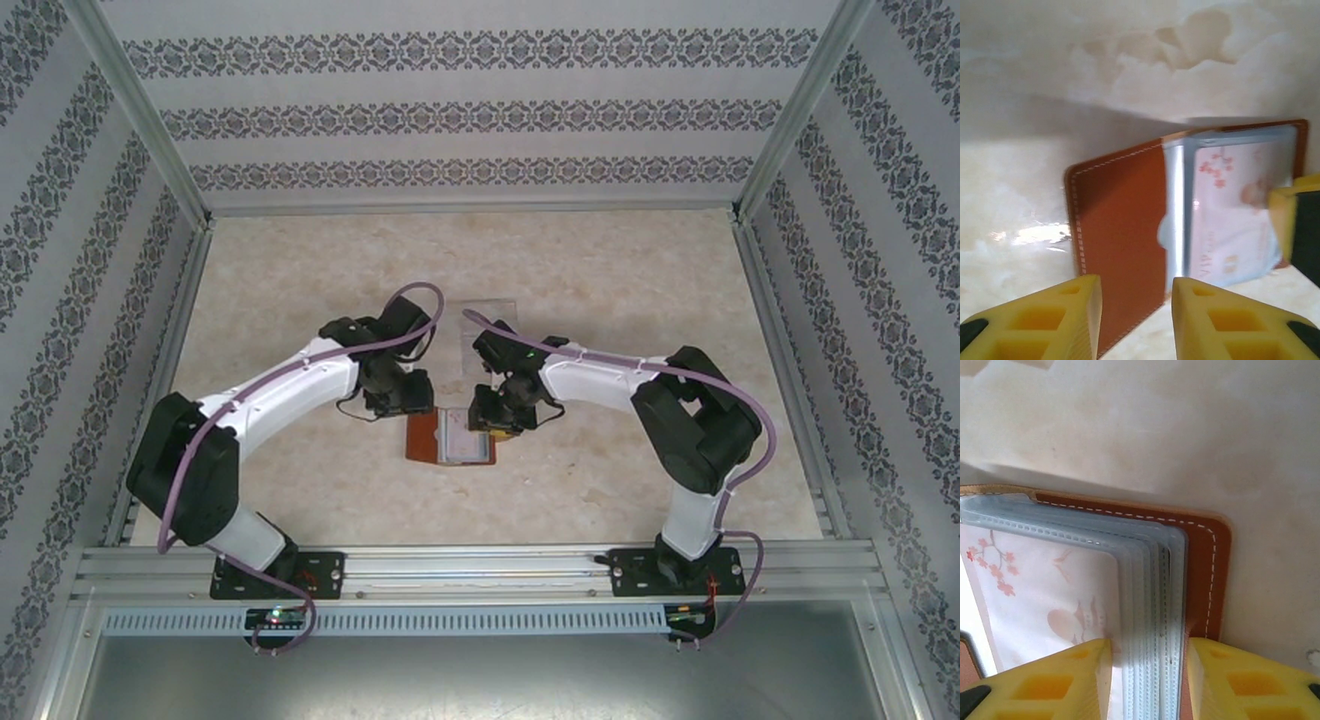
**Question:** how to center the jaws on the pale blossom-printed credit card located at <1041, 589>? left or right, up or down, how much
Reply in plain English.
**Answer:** 3.2 centimetres to the left and 2.0 centimetres up should do it.

